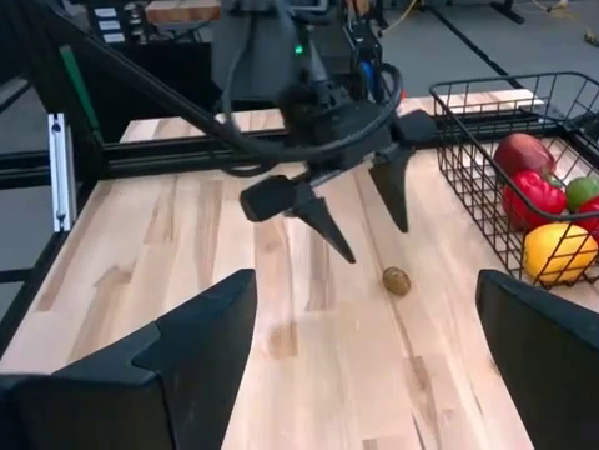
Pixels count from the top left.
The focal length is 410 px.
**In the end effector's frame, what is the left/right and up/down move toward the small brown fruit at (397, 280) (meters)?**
right: 0.048 metres, then down: 0.147 metres

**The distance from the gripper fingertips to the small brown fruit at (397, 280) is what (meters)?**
0.315 metres

